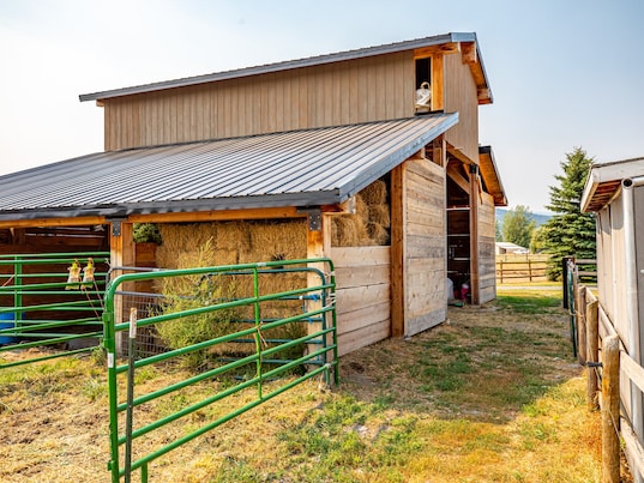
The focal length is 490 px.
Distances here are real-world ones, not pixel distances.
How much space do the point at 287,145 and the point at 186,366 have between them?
16.2 feet

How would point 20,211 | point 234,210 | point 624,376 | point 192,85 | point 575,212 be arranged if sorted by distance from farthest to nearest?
point 575,212 > point 192,85 > point 20,211 > point 234,210 > point 624,376

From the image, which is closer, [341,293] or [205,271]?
[205,271]

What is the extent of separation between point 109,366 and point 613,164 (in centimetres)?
352

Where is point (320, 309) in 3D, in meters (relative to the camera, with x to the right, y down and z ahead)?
(-0.02, 0.77, 5.46)

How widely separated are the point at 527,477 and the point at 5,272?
1000cm

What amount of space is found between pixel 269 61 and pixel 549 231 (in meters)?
20.7

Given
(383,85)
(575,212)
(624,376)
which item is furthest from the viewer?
(575,212)

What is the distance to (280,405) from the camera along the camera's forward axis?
5.04 meters

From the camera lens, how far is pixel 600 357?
5120 mm

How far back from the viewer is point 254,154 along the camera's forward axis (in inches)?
367

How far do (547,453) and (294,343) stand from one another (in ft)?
7.91

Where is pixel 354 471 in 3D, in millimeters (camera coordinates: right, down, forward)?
(239, 1714, 3645)

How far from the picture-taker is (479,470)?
369cm

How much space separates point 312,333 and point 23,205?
568 cm

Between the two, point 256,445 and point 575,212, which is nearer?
point 256,445

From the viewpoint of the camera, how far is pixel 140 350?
717 centimetres

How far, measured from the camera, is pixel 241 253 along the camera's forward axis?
23.4 ft

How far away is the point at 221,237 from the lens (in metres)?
7.26

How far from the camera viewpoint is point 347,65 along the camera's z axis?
36.1 feet

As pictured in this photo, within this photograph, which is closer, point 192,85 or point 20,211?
point 20,211

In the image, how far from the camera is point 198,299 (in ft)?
19.2

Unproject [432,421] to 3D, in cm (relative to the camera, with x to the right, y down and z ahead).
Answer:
(106, 173, 473)
